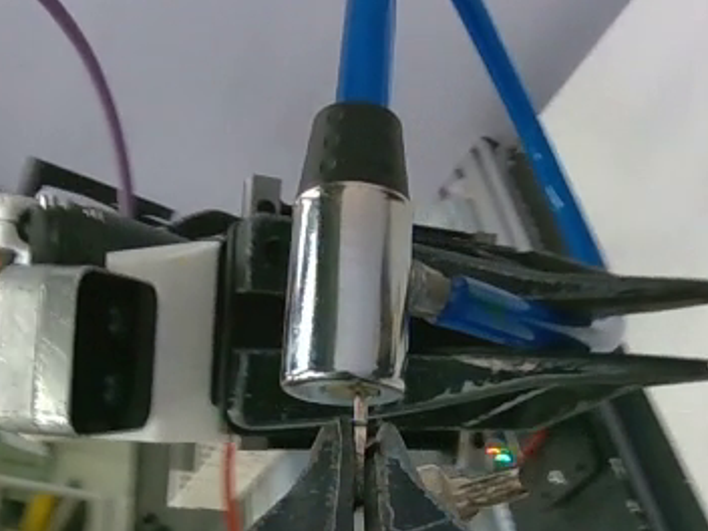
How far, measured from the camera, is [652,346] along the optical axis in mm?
556

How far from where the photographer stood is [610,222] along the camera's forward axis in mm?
635

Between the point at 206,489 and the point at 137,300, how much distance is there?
0.916m

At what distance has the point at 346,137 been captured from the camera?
5.50 inches

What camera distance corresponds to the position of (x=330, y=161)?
13.8 centimetres

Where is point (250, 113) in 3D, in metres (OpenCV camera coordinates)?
(-0.101, -0.147, 0.790)

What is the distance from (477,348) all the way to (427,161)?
67.4 cm

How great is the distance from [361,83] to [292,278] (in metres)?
0.038

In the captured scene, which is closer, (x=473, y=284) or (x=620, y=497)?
(x=473, y=284)

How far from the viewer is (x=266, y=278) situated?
0.207m

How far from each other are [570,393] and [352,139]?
108 mm

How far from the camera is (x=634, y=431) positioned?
549 mm

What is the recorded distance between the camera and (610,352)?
0.209 meters

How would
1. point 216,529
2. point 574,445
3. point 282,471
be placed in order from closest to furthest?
1. point 574,445
2. point 282,471
3. point 216,529

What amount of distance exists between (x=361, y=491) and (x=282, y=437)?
116 mm

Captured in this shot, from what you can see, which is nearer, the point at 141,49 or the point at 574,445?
the point at 574,445

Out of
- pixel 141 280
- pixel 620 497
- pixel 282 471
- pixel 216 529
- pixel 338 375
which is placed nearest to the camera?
pixel 338 375

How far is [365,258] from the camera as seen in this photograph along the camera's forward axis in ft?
0.436

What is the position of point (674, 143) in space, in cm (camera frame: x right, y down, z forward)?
(24.4, -9.2, 60.1)

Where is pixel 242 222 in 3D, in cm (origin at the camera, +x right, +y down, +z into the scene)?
(-3.0, -1.1, 21.5)

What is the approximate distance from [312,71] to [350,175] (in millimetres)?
656

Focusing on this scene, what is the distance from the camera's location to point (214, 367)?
0.224 m
